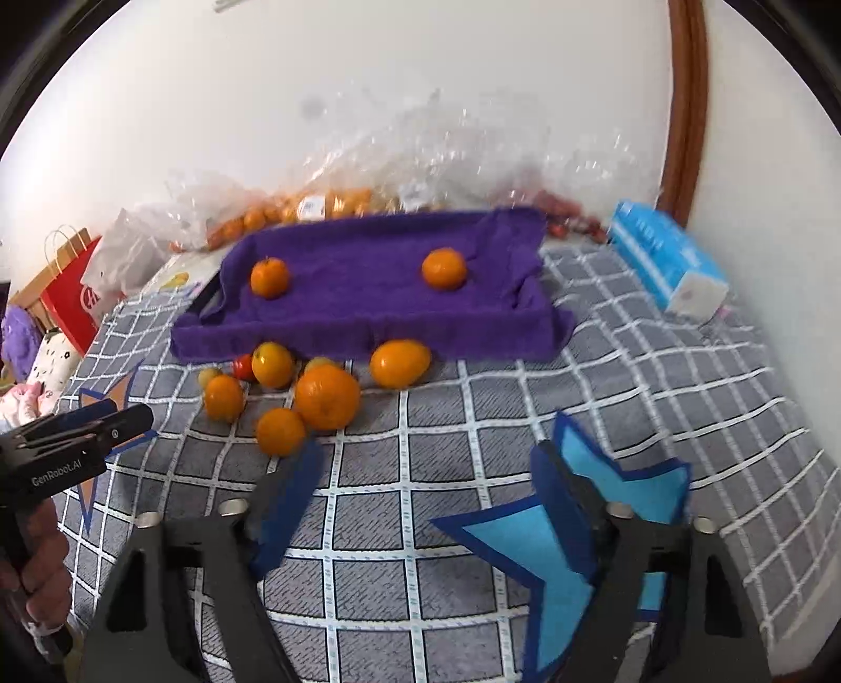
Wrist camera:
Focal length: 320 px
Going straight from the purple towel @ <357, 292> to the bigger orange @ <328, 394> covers 6 in.
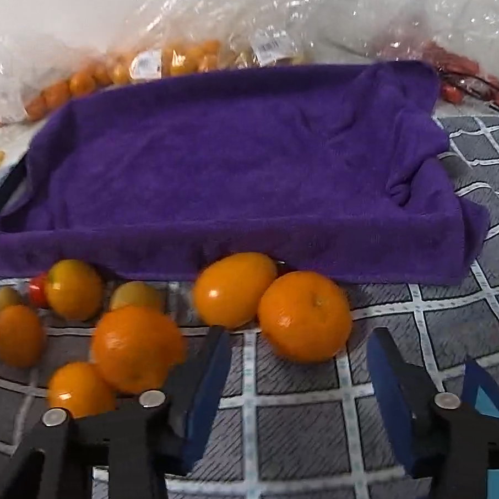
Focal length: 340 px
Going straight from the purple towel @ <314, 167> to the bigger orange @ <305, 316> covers 5 in.
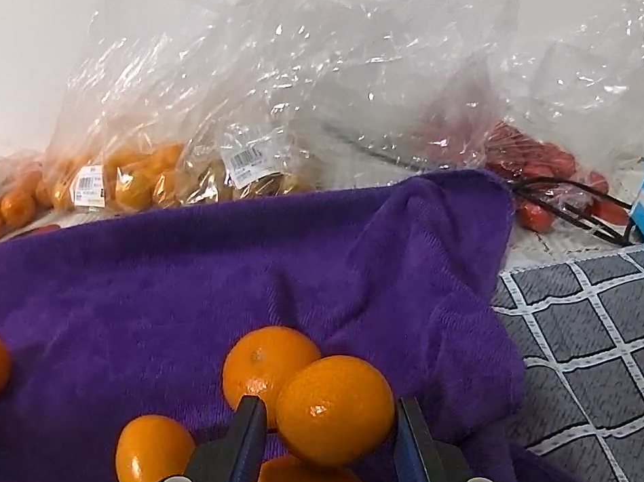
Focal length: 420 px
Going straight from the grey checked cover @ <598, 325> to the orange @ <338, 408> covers 6 in.
